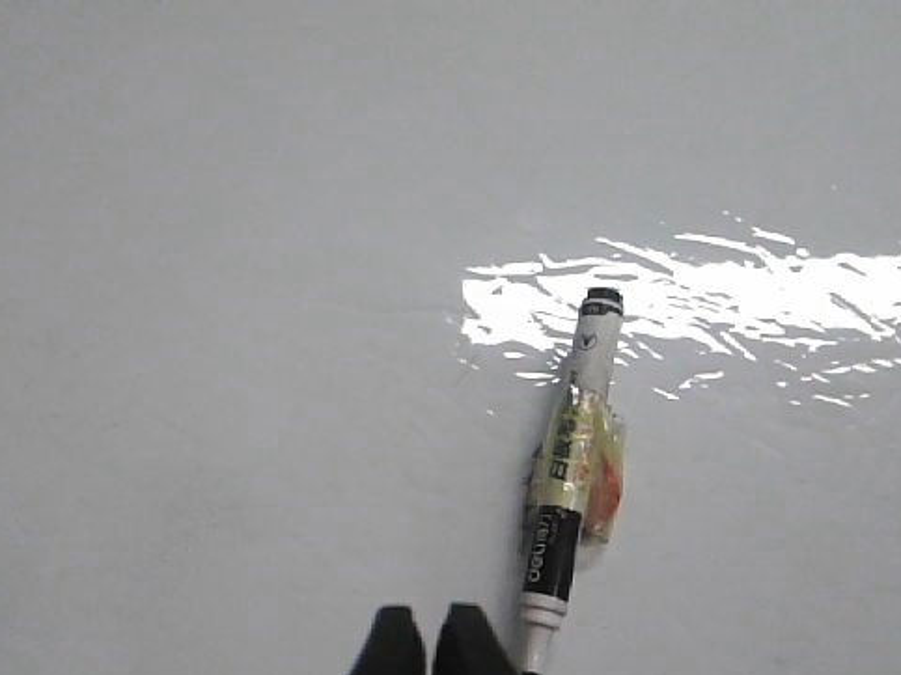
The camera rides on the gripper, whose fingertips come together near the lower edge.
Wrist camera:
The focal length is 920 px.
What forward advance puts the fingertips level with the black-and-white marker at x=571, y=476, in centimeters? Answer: 16.7 cm
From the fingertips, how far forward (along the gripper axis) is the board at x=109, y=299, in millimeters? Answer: 235 mm
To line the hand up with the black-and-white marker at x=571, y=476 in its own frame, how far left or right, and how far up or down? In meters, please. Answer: 0.048 m right and 0.050 m down
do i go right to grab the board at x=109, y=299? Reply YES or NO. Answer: NO
